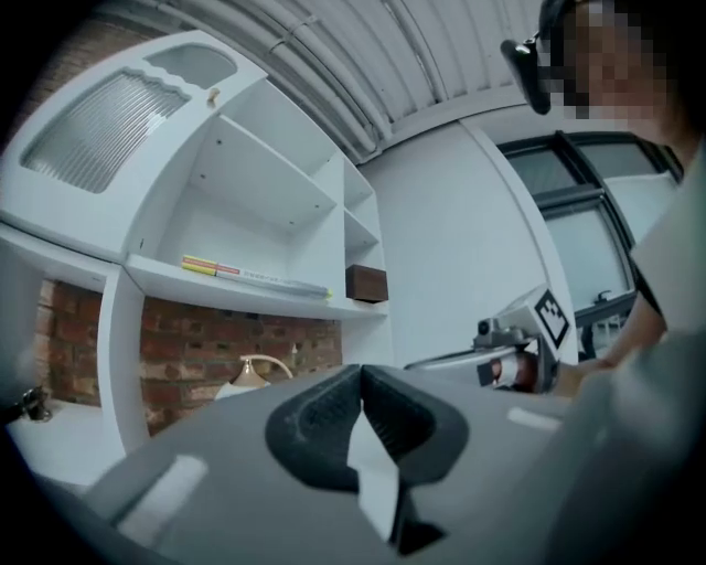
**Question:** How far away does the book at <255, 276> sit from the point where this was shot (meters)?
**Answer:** I'd estimate 0.227m.

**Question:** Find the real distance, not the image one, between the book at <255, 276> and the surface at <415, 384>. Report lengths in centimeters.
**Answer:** Around 24.4cm.

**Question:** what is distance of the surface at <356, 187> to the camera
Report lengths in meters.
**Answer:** Roughly 0.774m.

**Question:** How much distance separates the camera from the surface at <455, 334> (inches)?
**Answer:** I'd say 29.0in.

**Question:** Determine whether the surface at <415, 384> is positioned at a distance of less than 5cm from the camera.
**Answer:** Nope

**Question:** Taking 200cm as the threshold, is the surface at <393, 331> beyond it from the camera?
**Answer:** Nope

